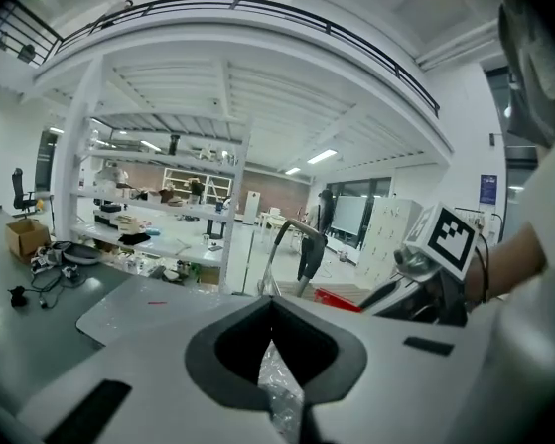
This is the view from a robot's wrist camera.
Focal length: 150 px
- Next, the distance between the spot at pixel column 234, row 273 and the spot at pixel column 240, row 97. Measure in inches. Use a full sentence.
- The spot at pixel column 240, row 97 lies at a distance from the spot at pixel column 234, row 273 of about 115.9 inches.
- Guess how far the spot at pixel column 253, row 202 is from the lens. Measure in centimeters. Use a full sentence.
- From the lens, the spot at pixel column 253, row 202 is about 533.9 centimeters away.
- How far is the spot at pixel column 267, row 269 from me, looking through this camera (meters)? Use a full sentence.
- The distance from the camera to the spot at pixel column 267, row 269 is 0.951 meters.
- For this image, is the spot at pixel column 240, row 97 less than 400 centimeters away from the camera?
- yes
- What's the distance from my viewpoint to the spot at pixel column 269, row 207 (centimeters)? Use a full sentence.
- Relative to the camera, the spot at pixel column 269, row 207 sits at a depth of 538.1 centimeters.
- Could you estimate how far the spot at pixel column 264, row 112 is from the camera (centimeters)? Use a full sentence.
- The spot at pixel column 264, row 112 sits 245.2 centimeters from the camera.
